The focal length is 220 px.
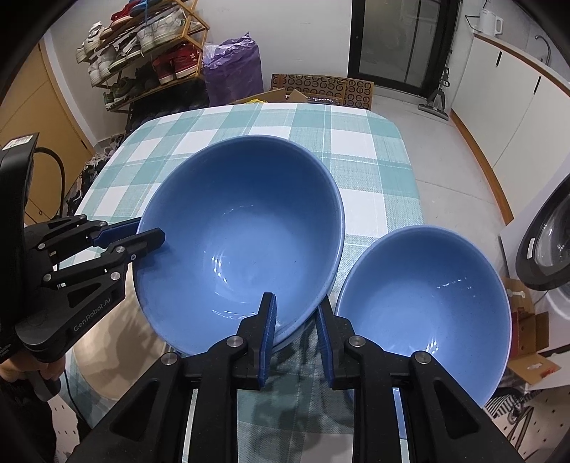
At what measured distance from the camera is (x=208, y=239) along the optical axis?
0.211 meters

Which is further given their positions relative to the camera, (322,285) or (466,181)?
(466,181)

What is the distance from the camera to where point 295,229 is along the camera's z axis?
19.5cm

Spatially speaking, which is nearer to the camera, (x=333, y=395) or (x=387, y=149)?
(x=333, y=395)

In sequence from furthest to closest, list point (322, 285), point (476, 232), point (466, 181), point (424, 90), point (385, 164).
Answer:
point (424, 90) > point (466, 181) > point (476, 232) > point (385, 164) > point (322, 285)

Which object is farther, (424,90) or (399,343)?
(424,90)

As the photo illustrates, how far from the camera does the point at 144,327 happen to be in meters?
0.200

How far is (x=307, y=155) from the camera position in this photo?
15.2 centimetres

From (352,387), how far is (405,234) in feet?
0.431

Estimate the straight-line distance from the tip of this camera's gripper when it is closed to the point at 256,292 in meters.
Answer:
0.081

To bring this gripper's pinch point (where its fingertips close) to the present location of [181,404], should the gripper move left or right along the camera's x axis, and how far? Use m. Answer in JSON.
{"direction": "left", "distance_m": 0.040}

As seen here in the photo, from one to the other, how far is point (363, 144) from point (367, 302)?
0.922ft

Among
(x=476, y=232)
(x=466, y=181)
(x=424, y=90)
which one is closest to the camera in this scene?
(x=476, y=232)

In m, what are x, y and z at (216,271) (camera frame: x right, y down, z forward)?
(-0.080, 0.025, 0.210)

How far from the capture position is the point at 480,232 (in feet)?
2.477

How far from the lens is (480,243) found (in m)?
0.728

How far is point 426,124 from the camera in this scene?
3.814 feet

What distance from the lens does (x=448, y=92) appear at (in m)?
1.081

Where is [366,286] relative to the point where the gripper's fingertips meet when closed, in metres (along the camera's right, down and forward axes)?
(0.057, -0.004, 0.040)

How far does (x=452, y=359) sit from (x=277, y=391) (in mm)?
178

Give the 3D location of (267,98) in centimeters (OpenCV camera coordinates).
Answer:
(-11.9, -62.2, 76.1)

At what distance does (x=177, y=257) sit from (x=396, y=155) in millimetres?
358

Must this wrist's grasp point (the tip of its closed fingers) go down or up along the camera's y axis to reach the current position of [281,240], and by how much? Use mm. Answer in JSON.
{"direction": "up", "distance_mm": 41}

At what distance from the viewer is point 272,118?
1.261ft

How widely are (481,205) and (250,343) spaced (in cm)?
127.3

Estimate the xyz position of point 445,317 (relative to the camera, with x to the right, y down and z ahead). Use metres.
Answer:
(0.156, 0.074, 0.179)

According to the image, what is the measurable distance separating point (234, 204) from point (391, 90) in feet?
5.865
